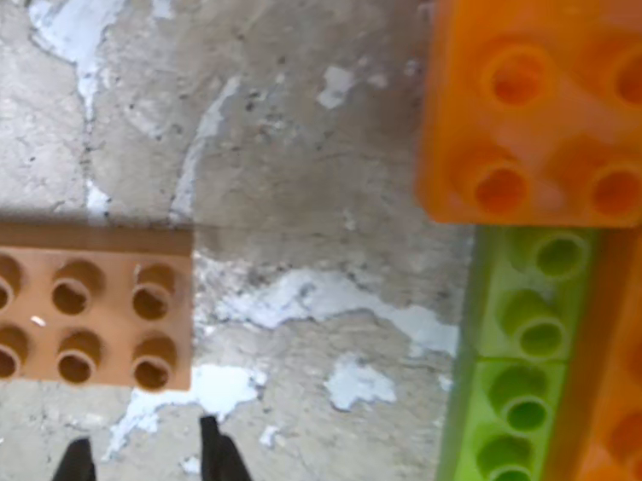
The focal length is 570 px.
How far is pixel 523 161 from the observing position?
101 millimetres

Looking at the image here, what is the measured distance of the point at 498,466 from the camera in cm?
13.9

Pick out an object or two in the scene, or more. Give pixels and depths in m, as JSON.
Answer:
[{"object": "long lime strip", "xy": [508, 431], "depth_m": 0.135}, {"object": "brown brick", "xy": [43, 310], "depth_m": 0.113}]

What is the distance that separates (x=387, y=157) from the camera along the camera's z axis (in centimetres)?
12.0

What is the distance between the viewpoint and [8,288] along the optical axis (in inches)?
4.17

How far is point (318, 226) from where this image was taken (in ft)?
0.408

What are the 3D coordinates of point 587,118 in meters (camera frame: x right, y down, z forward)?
(0.038, -0.018, 0.100)

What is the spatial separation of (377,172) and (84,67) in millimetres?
60

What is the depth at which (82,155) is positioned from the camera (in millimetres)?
109

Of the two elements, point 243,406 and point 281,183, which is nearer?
point 281,183

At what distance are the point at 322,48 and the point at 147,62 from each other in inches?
1.28

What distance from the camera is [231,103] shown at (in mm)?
109

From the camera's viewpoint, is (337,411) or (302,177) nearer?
(302,177)

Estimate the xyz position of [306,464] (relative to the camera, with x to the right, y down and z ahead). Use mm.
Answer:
(-6, 49, 153)

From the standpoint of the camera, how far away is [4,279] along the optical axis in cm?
10.5

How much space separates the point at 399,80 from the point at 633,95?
34mm

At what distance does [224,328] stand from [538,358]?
0.196 feet

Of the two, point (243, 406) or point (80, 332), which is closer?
point (80, 332)
